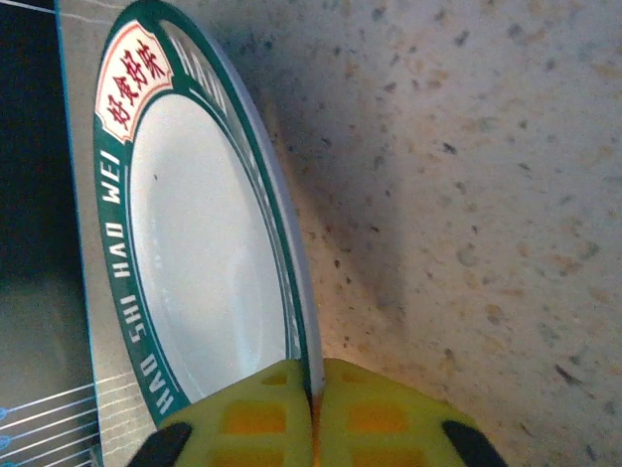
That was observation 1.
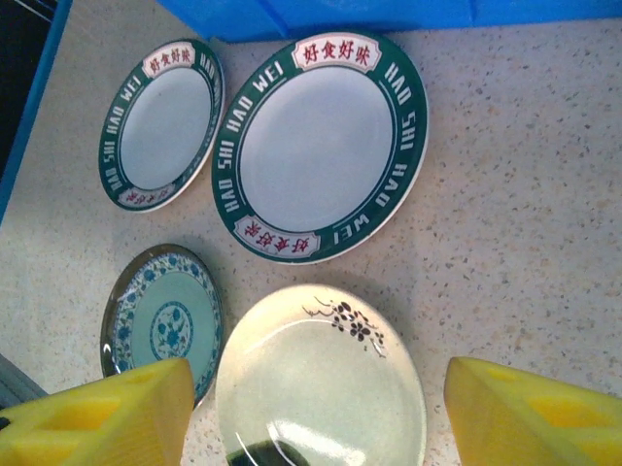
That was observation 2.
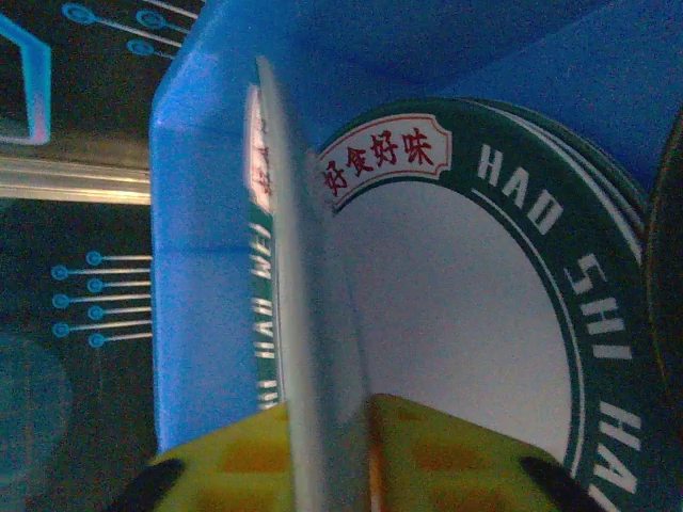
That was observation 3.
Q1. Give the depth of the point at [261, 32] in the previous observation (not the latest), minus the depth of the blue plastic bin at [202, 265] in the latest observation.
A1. 12.4 cm

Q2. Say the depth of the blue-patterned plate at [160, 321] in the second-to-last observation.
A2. about 33.7 cm

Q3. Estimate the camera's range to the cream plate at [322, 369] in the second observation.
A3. about 25.7 cm

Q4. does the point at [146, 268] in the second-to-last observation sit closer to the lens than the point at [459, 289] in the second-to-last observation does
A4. no

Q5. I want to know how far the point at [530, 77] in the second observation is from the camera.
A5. about 22.7 cm

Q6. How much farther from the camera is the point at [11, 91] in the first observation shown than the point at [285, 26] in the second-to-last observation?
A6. 8.2 cm

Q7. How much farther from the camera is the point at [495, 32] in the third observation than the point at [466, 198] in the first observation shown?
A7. 5.9 cm

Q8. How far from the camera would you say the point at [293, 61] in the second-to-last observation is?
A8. about 30.6 cm

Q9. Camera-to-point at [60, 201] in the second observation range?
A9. about 47.4 cm

